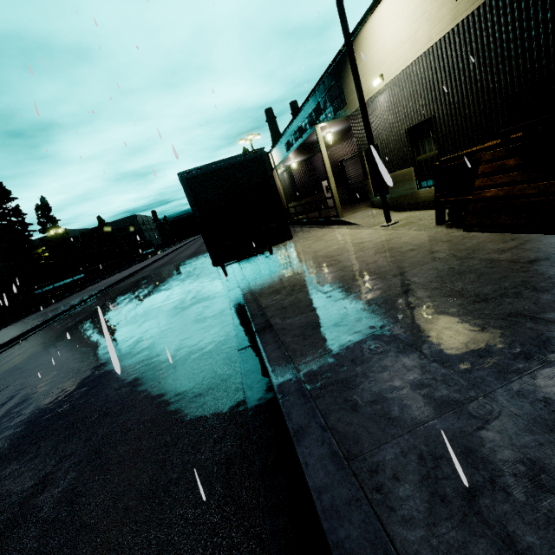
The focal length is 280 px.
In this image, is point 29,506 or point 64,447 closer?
point 29,506

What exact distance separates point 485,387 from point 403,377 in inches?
25.4

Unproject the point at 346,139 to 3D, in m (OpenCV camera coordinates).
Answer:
(4.85, -9.73, 19.52)

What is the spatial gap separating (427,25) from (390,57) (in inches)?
77.5

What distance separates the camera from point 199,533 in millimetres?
2217

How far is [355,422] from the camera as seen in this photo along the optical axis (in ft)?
7.90

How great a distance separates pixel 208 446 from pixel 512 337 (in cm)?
337

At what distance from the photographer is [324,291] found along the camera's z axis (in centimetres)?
574

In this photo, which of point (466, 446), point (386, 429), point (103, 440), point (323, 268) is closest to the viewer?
point (466, 446)

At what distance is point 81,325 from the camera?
12.6m

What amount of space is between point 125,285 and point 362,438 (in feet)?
83.1

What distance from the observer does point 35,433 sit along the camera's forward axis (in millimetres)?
4598

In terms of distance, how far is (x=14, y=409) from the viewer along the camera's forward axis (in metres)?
5.83

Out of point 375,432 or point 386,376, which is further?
point 386,376

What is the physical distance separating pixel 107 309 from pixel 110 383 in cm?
1066

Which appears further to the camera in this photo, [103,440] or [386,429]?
[103,440]

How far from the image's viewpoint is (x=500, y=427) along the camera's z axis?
77.7 inches

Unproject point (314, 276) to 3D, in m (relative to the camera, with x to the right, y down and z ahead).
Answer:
(0.94, -0.03, 7.06)

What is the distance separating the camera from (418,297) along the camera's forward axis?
4.21 metres

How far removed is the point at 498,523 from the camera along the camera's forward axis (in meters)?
1.50

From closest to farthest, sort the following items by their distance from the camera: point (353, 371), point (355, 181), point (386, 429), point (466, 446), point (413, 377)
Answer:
point (466, 446) < point (386, 429) < point (413, 377) < point (353, 371) < point (355, 181)

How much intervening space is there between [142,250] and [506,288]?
71.4 m

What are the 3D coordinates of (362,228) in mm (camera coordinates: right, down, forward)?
(3881, -2226, 12609)
